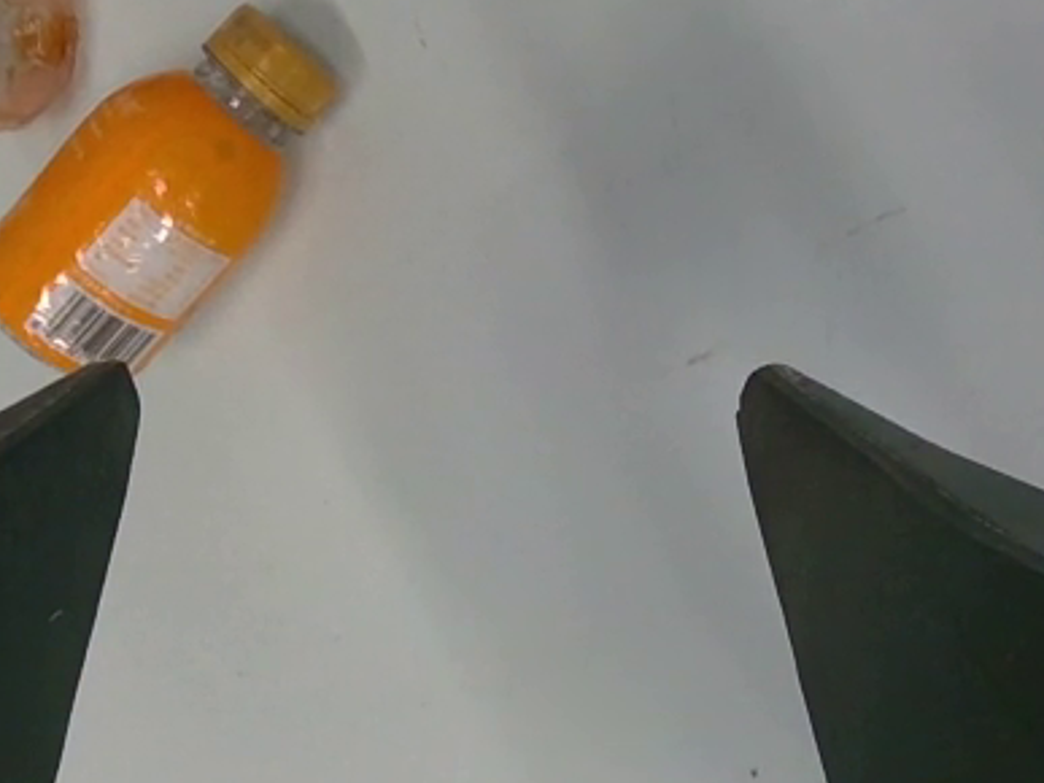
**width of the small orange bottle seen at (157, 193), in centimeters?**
about 5.9 cm

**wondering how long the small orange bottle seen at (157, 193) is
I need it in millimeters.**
about 115 mm

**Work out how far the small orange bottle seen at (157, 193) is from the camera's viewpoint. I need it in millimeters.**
about 295 mm

